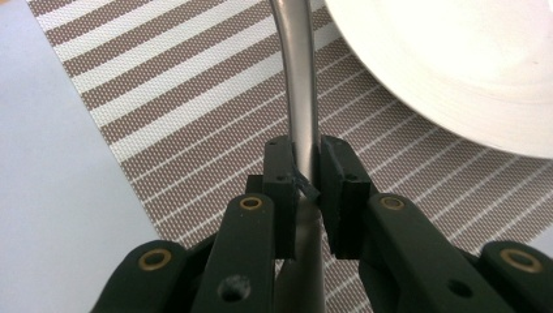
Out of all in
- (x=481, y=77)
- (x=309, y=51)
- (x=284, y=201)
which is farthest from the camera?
(x=481, y=77)

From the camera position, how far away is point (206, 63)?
16.1 centimetres

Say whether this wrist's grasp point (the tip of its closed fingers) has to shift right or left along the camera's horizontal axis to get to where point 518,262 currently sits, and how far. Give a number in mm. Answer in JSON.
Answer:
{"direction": "right", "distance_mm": 38}

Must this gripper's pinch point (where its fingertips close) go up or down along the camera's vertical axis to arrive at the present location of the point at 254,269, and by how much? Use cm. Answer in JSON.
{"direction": "down", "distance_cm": 1.8}

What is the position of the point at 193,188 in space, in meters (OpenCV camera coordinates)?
(-0.043, 0.016, 0.147)

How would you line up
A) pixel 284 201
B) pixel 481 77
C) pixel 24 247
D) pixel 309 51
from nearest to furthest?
pixel 284 201 < pixel 309 51 < pixel 24 247 < pixel 481 77

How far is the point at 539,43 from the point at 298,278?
19.5cm

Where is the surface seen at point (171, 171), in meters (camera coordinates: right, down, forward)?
(-0.055, 0.008, 0.148)

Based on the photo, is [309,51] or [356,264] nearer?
[309,51]

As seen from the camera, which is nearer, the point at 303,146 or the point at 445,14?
the point at 303,146

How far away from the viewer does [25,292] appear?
0.439 feet

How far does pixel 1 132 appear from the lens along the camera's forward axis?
148 mm

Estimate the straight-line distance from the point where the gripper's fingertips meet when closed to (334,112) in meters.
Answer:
0.059

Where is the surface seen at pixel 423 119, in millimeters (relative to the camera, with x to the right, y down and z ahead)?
(83, -21, 161)

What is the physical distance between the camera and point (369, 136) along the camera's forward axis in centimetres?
15.7

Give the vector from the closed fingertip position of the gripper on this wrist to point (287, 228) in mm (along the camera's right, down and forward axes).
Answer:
(-7, 17, -36)

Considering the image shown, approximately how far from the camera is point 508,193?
15.5cm

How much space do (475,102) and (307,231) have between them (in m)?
0.106

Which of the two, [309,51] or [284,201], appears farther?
[309,51]

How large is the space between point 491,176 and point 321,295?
12.7 centimetres

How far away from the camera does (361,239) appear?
76mm

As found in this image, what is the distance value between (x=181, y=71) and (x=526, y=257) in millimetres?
161

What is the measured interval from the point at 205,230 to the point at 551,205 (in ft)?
0.615

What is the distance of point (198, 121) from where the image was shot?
0.154 meters

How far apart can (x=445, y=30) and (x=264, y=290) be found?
0.184 meters

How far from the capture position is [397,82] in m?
0.126

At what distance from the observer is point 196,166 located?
14.9 centimetres
